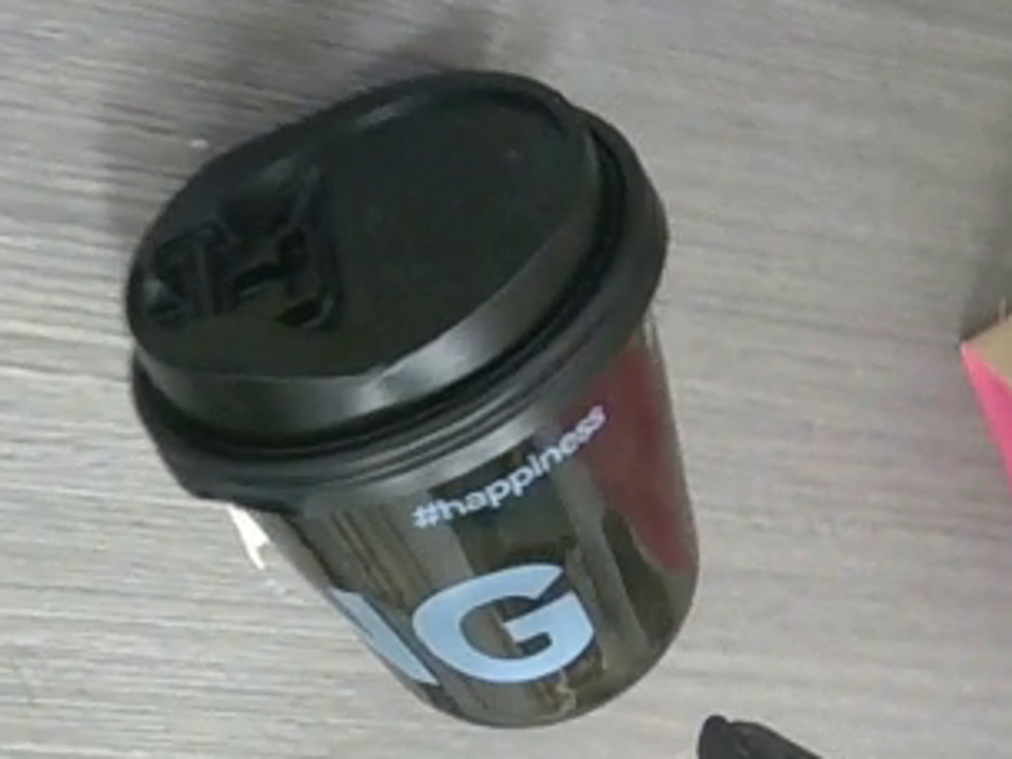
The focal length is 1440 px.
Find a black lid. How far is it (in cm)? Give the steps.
Position in the image: (367, 251)
Endpoints: (138, 342), (617, 170)
Size in pixels = √((617 - 138)² + (342 - 170)²) = 509 px
True size ≈ 7.8 cm
Depth = focal length · true size / size in pixels = 1440 · 7.8 / 509 = 22.1 cm
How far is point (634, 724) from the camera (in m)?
0.352
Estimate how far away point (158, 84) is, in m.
0.255
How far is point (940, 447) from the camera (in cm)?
32.4
